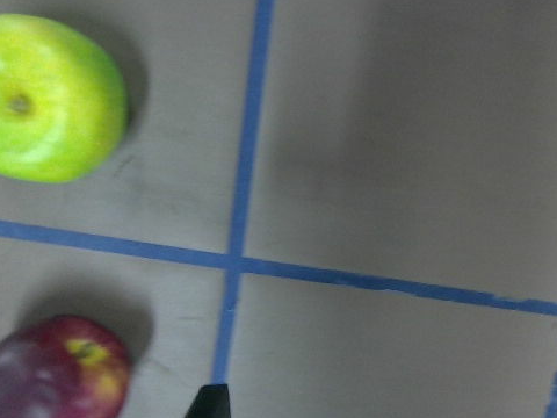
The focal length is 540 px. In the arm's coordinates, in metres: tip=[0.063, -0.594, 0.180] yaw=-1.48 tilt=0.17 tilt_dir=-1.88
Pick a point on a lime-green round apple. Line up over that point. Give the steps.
Lime-green round apple: at (50, 93)
Where the gripper would land: (325, 240)
Gap right in the picture ~ -0.131 m
Gap up in the picture ~ 0.093 m
Picture right, in the arm's axes = (cos(yaw), sin(yaw)) = (cos(-1.48), sin(-1.48)) = (0.091, -0.996)
Picture up, in the arm's axes = (-sin(yaw), cos(yaw)) = (0.996, 0.091)
Move = gap right * picture right + gap up * picture up = -0.131 * (0.091, -0.996) + 0.093 * (0.996, 0.091) = (0.081, 0.139) m
New position = tip + move = (0.063, -0.594) + (0.081, 0.139) = (0.144, -0.455) m
Distance to move = sqrt(0.081**2 + 0.139**2) = 0.161 m
Lined up before the move (within 0.02 m)? 0.161 >= 0.02, so no
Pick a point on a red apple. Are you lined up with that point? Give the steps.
Red apple: at (52, 383)
Where the gripper would land: (325, 240)
Gap right in the picture ~ -0.147 m
Gap up in the picture ~ -0.050 m
Picture right, in the arm's axes = (cos(yaw), sin(yaw)) = (cos(-1.48), sin(-1.48)) = (0.091, -0.996)
Picture up, in the arm's axes = (-sin(yaw), cos(yaw)) = (0.996, 0.091)
Move = gap right * picture right + gap up * picture up = -0.147 * (0.091, -0.996) + (-0.050) * (0.996, 0.091) = (-0.063, 0.142) m
New position = tip + move = (0.063, -0.594) + (-0.063, 0.142) = (0.000, -0.452) m
Distance to move = sqrt((-0.063)**2 + 0.142**2) = 0.155 m
Lined up (within 0.02 m)? 0.155 >= 0.02, so no
